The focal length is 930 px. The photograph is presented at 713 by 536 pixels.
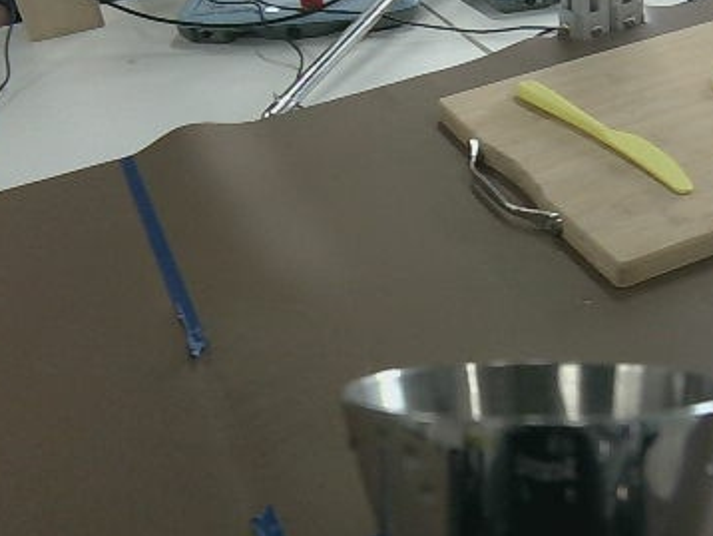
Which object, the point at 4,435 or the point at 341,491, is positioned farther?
the point at 4,435

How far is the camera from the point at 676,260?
48.9 cm

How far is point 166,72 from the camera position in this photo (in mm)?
1122

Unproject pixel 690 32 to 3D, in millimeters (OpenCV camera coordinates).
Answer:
(269, -190, 717)

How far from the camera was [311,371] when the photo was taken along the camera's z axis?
1.564 ft

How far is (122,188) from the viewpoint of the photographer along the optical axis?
0.670 metres

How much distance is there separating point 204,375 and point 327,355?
63 mm

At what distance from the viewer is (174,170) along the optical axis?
68.1 centimetres

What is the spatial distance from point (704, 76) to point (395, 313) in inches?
12.57

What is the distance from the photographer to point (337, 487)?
0.412 metres

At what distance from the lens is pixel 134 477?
438mm

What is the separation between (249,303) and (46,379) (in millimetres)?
111

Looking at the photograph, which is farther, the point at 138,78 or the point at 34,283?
the point at 138,78

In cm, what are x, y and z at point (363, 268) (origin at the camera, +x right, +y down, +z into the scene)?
(0.4, 0.0, 54.4)

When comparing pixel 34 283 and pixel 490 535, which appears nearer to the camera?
pixel 490 535

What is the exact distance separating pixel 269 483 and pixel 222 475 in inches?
0.95

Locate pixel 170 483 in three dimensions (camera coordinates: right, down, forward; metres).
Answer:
(-0.082, 0.096, 0.430)

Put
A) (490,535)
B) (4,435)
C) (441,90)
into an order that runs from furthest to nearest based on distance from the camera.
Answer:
(441,90) → (4,435) → (490,535)

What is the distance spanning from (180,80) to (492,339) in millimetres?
722

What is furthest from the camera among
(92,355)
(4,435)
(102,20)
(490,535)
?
(102,20)

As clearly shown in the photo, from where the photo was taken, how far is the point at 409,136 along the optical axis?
67.5 centimetres

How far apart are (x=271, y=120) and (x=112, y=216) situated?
0.154m

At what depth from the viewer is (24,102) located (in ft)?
3.629
